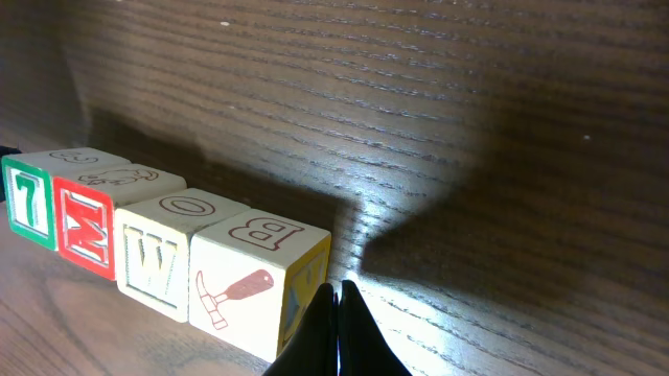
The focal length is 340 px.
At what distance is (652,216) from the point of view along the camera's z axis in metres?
0.075

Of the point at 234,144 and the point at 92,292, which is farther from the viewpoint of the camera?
the point at 92,292

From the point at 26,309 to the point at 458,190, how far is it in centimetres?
25.2

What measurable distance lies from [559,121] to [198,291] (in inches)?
3.92

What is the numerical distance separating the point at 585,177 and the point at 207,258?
0.095 meters

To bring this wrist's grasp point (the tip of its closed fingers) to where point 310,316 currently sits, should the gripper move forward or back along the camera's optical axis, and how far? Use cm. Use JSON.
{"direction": "back", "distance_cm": 2.3}

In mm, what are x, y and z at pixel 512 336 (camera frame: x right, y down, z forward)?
(50, 41, 92)

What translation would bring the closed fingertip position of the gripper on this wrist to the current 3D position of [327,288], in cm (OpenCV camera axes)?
(-0.1, -0.9, -0.9)

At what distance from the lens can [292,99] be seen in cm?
10.4

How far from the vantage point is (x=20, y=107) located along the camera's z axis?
0.525 feet

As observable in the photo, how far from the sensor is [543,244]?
85mm

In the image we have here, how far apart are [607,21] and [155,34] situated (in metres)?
0.132

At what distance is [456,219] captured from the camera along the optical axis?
9.2 centimetres

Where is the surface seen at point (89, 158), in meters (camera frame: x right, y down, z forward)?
(-0.092, -0.011, 0.127)

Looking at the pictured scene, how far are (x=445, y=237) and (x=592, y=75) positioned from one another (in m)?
0.051

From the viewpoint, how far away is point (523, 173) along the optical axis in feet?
0.274

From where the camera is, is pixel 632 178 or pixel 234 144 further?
pixel 234 144

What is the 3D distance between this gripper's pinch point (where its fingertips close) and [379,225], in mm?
28

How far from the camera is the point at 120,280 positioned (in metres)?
0.101

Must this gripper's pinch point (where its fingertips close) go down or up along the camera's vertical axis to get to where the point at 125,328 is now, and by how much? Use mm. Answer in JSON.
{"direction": "down", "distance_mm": 35}

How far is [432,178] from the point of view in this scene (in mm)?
93

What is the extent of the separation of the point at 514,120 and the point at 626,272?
44mm

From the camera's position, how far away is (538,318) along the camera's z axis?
89 millimetres

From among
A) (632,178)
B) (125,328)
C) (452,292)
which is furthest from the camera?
(125,328)

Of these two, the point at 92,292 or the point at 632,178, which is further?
the point at 92,292

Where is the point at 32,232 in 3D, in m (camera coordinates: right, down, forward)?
(-0.101, 0.016, 0.114)

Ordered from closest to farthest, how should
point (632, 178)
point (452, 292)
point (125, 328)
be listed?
point (632, 178), point (452, 292), point (125, 328)
